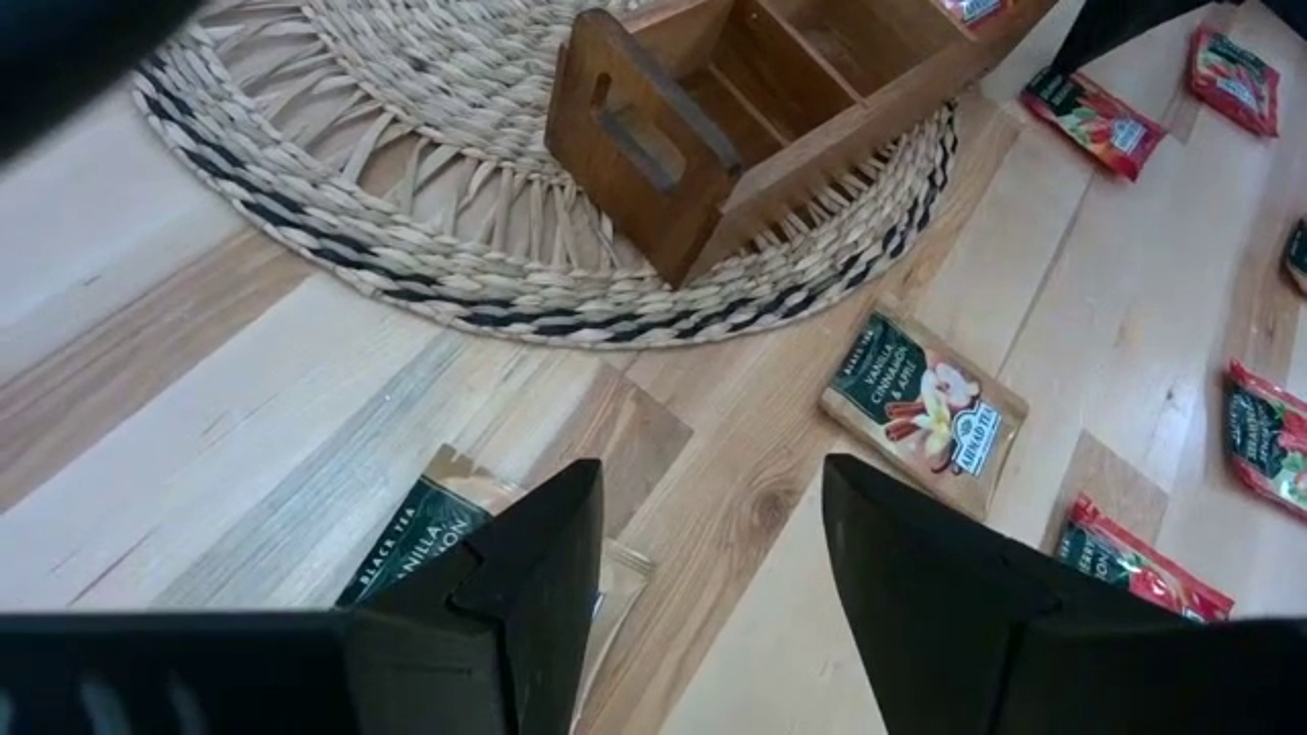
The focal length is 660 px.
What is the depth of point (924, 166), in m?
0.305
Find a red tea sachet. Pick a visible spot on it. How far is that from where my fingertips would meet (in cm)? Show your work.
Where the fingertips would meet: pixel (718, 489), depth ≈ 11.0 cm
Red tea sachet: pixel (1069, 101), depth ≈ 35.7 cm
Forward = object depth - fingertip depth = 35.7 - 11.0 = 24.7 cm
Right of the fingertips ≈ 21.4 cm
Down from the fingertips ≈ -16.8 cm
Total distance = √(forward² + right² + down²) = √(24.7² + 21.4² + (-16.8)²) = 36.7 cm
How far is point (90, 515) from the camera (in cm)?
17.3
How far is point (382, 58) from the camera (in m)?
0.248
